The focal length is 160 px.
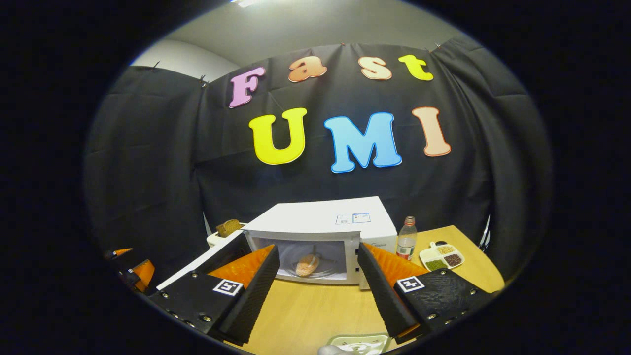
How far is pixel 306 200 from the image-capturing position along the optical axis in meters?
0.771

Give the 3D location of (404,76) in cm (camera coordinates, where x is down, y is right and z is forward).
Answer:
(-65.7, 48.4, 58.7)

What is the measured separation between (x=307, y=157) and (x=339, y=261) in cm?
53.5

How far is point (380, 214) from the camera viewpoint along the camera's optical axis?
383mm

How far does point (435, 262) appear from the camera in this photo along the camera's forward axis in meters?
0.341

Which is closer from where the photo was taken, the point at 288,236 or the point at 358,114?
the point at 288,236

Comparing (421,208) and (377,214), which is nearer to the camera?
(377,214)

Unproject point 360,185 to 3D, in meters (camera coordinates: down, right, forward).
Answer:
(0.021, 0.199, 0.709)

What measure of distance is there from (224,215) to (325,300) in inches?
30.08

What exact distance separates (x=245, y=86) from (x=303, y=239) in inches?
40.11

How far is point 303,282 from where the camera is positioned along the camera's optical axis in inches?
15.58

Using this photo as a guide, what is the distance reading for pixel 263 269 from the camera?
96 mm

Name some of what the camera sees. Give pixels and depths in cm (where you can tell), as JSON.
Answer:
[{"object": "divided dish", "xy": [440, 257]}, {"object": "bottle", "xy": [407, 242], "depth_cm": 37.4}, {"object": "microwave", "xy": [321, 220], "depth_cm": 40.5}, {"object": "food", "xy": [306, 265], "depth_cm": 41.3}, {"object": "door", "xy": [204, 269]}]

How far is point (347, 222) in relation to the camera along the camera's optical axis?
36.9cm

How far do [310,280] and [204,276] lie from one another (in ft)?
1.335

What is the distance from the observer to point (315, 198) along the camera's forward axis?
76.1 centimetres

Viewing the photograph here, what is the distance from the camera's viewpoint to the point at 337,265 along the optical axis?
0.408 m

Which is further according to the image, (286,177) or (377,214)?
(286,177)
